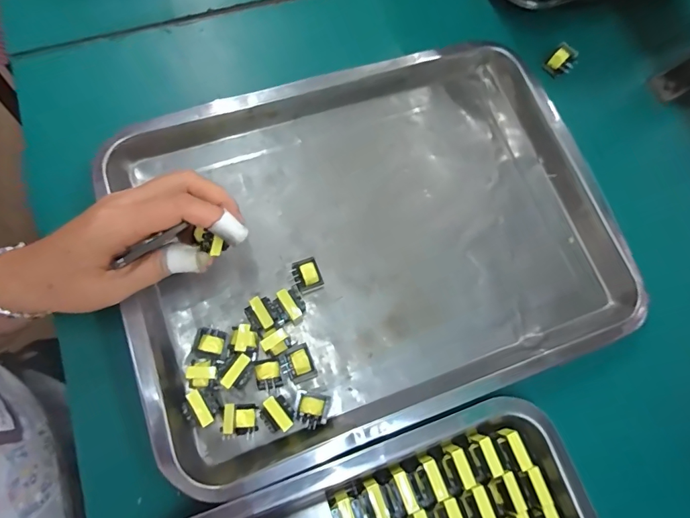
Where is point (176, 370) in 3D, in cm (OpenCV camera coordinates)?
(-12.2, 8.1, 29.5)

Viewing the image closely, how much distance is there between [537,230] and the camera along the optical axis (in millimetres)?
356

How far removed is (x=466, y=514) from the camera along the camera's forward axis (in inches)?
10.57

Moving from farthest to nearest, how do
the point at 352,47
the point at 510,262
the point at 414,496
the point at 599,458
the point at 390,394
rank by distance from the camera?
1. the point at 599,458
2. the point at 352,47
3. the point at 510,262
4. the point at 390,394
5. the point at 414,496

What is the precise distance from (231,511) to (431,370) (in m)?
0.164

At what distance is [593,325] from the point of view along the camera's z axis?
322mm

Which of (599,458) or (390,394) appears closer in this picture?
(390,394)

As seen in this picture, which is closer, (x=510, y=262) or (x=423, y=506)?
(x=423, y=506)

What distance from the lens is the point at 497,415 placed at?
0.291 metres

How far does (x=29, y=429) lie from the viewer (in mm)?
287

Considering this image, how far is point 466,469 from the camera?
0.895ft

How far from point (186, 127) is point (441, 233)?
227mm

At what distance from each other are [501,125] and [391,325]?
0.714 ft

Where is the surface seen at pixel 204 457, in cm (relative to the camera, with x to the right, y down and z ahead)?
(-9.6, 13.5, 27.7)

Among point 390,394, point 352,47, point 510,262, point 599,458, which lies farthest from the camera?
point 599,458

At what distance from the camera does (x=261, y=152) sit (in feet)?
1.142

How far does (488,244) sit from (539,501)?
189 mm

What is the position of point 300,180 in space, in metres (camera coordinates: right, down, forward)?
(-0.038, -0.066, 0.346)

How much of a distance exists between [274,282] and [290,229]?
0.151 feet

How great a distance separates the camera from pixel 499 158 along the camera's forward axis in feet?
1.228

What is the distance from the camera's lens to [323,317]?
316mm

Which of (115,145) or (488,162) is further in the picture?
(488,162)

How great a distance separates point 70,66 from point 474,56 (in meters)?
0.372
